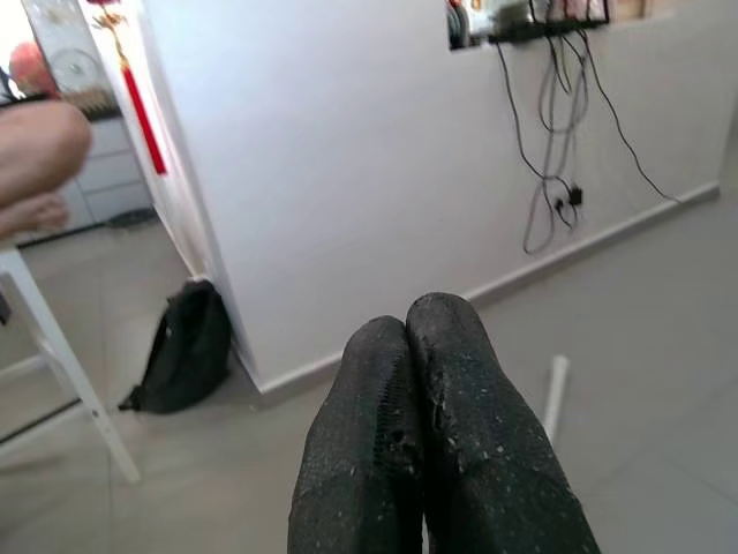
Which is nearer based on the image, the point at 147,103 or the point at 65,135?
the point at 65,135

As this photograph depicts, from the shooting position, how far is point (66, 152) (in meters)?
0.840

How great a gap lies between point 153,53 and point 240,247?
1.359 ft

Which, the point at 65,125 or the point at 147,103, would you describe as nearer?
the point at 65,125

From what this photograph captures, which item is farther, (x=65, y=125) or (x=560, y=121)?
(x=560, y=121)

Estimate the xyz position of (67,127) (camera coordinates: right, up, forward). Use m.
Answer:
(-0.536, 0.255, 0.842)

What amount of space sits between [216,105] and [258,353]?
585 millimetres

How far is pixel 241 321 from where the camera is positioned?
1.129 metres

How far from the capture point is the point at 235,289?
3.575ft

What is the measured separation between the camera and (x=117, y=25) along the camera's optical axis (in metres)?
1.149

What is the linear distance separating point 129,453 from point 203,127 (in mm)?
795

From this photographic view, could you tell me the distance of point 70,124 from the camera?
85.1 cm

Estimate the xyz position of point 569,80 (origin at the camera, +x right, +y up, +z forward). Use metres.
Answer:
(0.584, 0.552, 1.367)

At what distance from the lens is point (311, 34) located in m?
0.983

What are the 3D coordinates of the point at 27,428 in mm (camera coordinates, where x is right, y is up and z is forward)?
(-691, -321, 958)

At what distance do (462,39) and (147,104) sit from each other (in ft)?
2.676

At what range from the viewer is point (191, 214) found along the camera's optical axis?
44.85 inches

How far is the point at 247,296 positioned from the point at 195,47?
0.530 metres

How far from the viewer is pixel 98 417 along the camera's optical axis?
992mm

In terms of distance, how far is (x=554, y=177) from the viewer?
146.8 centimetres

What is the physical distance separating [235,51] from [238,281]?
0.484 m
